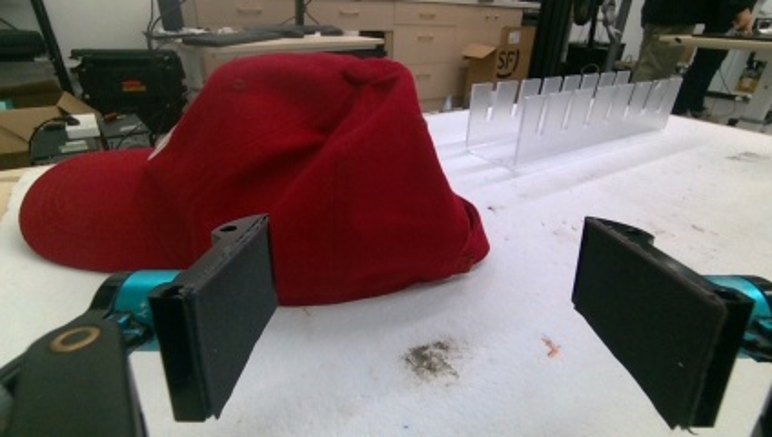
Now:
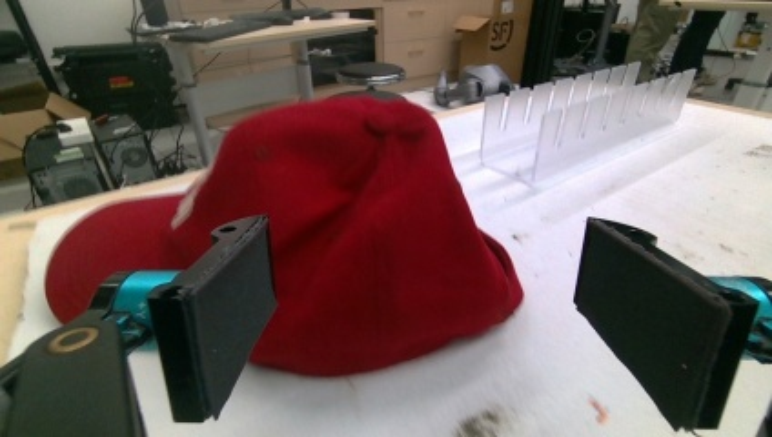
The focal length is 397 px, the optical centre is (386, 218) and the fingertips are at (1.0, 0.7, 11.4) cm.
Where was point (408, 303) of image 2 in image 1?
[368, 232]
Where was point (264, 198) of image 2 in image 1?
[237, 127]
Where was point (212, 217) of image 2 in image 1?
[186, 146]
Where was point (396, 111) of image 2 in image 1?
[374, 65]
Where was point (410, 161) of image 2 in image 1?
[382, 106]
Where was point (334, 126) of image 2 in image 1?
[312, 71]
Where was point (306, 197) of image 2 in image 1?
[279, 132]
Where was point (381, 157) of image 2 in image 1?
[355, 103]
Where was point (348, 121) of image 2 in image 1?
[327, 69]
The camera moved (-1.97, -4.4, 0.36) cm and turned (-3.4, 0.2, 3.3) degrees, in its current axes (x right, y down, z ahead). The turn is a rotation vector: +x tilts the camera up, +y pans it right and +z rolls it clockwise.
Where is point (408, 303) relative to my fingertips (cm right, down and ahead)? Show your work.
Same point in image 1: (368, 232)
Lens distortion: small
Without the rotation = (368, 232) rotated by (3.4, -0.2, -3.3) degrees = (367, 209)
Shift in y = 209 - 303 = -94 px
Pixels from centre = 209 - 218 = -9 px
Depth = (focal length × move down - pixels from centre × move ahead) / shift = (397 × (-4.4) - (-9) × 0.36) / (-94) = (-1746.8 - (-3.24)) / (-94) = -1743.56 / (-94) = 18.5 cm
Right of the camera = (x - centre x) × depth / focal length = (408 - 386) × 18.5 / 397 = 1.0 cm
Down from the camera = (y - centre y) × depth / focal length = (303 - 218) × 18.5 / 397 = 4.0 cm
Offset = (right, down, depth) - fingertips = (1.0, 4.0, 18.5) - (1.0, 0.7, 11.4) = (0.0, 3.3, 7.1) cm
Would closing now pinch that exact spot? no
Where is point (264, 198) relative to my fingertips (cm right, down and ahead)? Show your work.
Same point in image 1: (237, 127)
Lens distortion: small
Without the rotation = (237, 127) rotated by (3.4, -0.2, -3.3) degrees = (227, 111)
Shift in y = 111 - 198 = -87 px
Pixels from centre = 111 - 218 = -107 px
Depth = (focal length × move down - pixels from centre × move ahead) / shift = (397 × (-4.4) - (-107) × 0.36) / (-87) = (-1746.8 - (-38.52)) / (-87) = -1708.28 / (-87) = 19.6 cm
Right of the camera = (x - centre x) × depth / focal length = (264 - 386) × 19.6 / 397 = -6.0 cm
Down from the camera = (y - centre y) × depth / focal length = (198 - 218) × 19.6 / 397 = -1.0 cm
Offset = (right, down, depth) - fingertips = (-6.0, -1.0, 19.6) - (1.0, 0.7, 11.4) = (-7.0, -1.7, 8.2) cm
Would closing now pinch that exact spot? no
